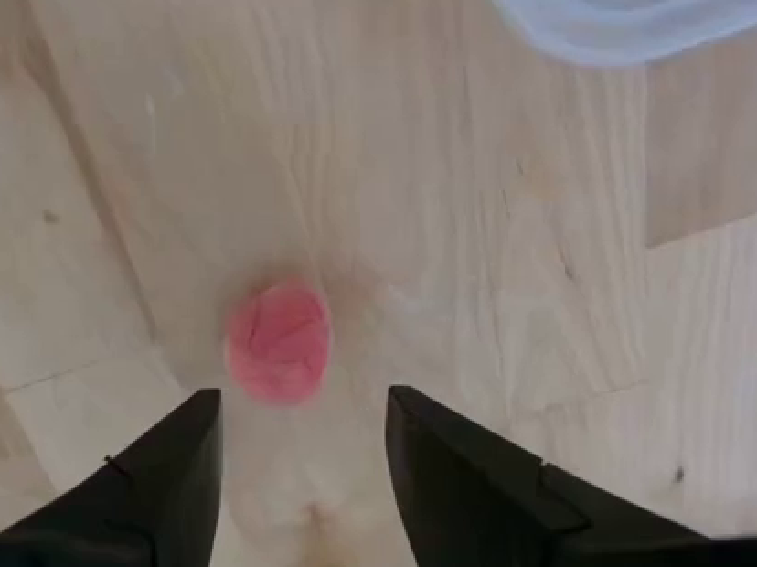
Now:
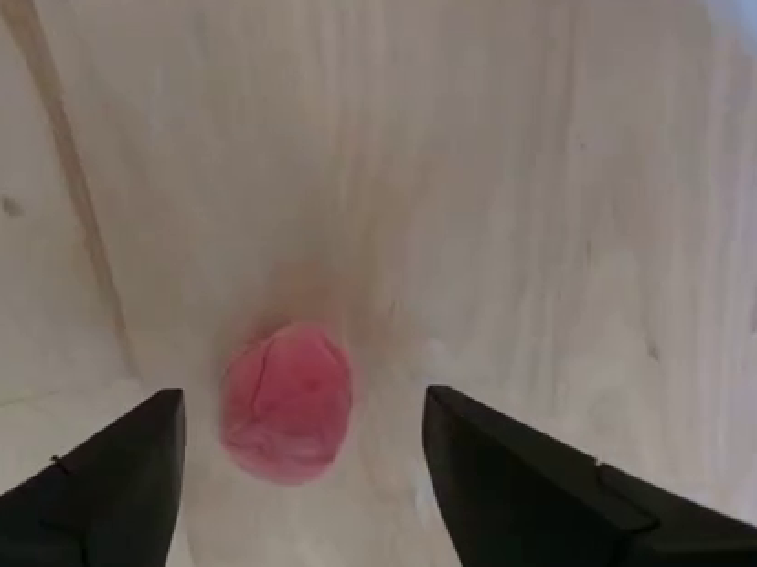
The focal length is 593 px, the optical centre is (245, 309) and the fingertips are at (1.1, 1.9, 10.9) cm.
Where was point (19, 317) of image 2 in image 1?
[63, 303]
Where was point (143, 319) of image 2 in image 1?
[161, 293]
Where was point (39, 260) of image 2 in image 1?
[74, 257]
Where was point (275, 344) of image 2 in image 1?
[264, 300]
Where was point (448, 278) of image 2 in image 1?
[395, 235]
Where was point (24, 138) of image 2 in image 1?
[55, 164]
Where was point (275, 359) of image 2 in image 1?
[264, 308]
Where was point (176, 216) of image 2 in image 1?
[176, 210]
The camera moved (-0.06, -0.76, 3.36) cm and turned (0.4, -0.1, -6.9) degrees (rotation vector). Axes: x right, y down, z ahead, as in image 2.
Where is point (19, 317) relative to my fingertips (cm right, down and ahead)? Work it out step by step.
Match in image 1: (63, 303)
Lens distortion: small
Without the rotation = (63, 303) rotated by (-0.4, 0.1, 6.9) degrees = (66, 285)
Shift in x = 66 - 19 = 47 px
Pixels from centre = 66 - 245 = -179 px
Depth = (focal length * move right - pixels from centre * move ahead) / shift = (593 * (-0.06) - (-179) * 3.36) / 47 = (-35.58 - (-601.44)) / 47 = 565.86 / 47 = 12.0 cm
Right of the camera = (x - centre x) * depth / focal length = (19 - 245) * 12.0 / 593 = -4.6 cm
Down from the camera = (y - centre y) * depth / focal length = (317 - 309) * 12.0 / 593 = 0.2 cm
From the fingertips = (right, down, depth) - fingertips = (-4.6, 0.2, 12.0) - (1.1, 1.9, 10.9) = (-5.7, -1.7, 1.1) cm
Would the fingertips close on that exact spot? no
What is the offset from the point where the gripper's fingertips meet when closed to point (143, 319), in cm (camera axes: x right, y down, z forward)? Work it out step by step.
Match in image 1: (161, 293)
Lens distortion: small
Without the rotation = (161, 293) rotated by (-0.4, 0.1, 6.9) degrees = (164, 287)
Shift in y = 287 - 319 = -32 px
Pixels from centre = 287 - 309 = -22 px
Depth = (focal length * move down - pixels from centre * move ahead) / shift = (593 * (-0.76) - (-22) * 3.36) / (-32) = (-450.68 - (-73.92)) / (-32) = -376.76 / (-32) = 11.8 cm
Right of the camera = (x - centre x) * depth / focal length = (143 - 245) * 11.8 / 593 = -2.0 cm
Down from the camera = (y - centre y) * depth / focal length = (319 - 309) * 11.8 / 593 = 0.2 cm
From the fingertips = (right, down, depth) - fingertips = (-2.0, 0.2, 11.8) - (1.1, 1.9, 10.9) = (-3.1, -1.7, 0.9) cm
Would the fingertips close on that exact spot? maybe
